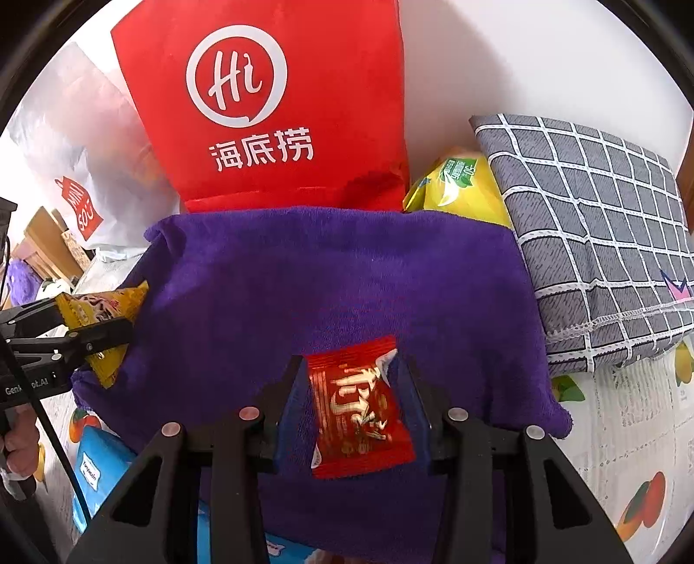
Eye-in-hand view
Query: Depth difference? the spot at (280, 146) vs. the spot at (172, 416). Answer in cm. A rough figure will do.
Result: Around 3 centimetres.
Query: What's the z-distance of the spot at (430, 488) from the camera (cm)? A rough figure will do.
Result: Around 11 centimetres.
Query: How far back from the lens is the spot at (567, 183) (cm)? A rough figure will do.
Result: Around 16 centimetres.
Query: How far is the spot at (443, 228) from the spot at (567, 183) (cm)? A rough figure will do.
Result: Around 13 centimetres.
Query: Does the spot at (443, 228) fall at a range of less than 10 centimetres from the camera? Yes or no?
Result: No.
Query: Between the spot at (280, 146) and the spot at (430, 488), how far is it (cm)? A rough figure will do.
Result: Around 24 centimetres.
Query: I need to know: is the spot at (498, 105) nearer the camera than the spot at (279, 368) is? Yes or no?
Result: No.
